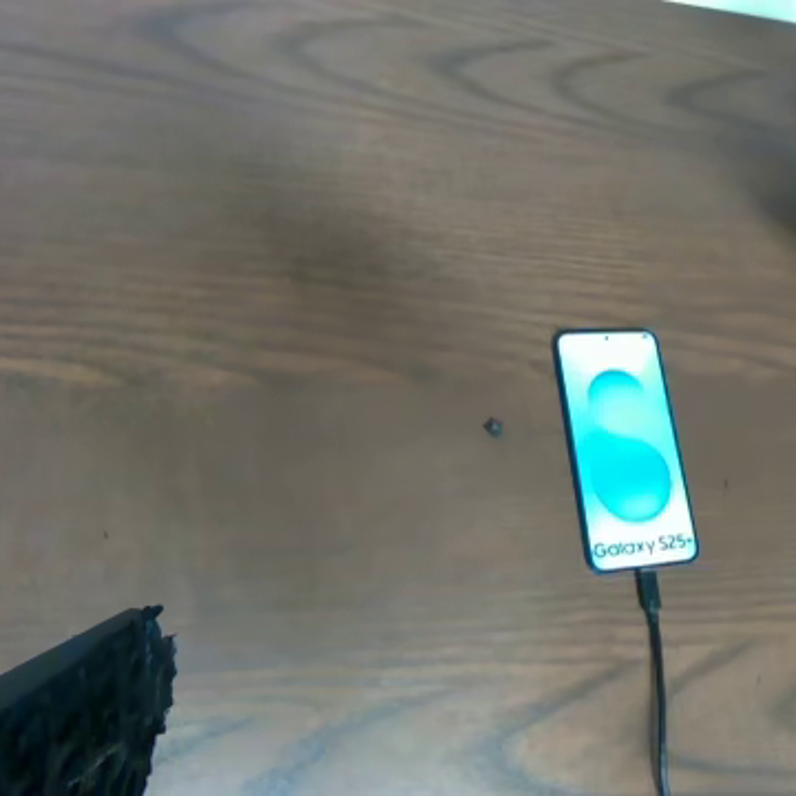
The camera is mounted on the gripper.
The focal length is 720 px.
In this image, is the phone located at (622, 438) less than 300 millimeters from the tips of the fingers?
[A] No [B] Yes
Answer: A
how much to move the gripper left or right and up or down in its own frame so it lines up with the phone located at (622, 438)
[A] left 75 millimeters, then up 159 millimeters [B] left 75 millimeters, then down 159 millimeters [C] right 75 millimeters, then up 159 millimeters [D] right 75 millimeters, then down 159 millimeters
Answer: D
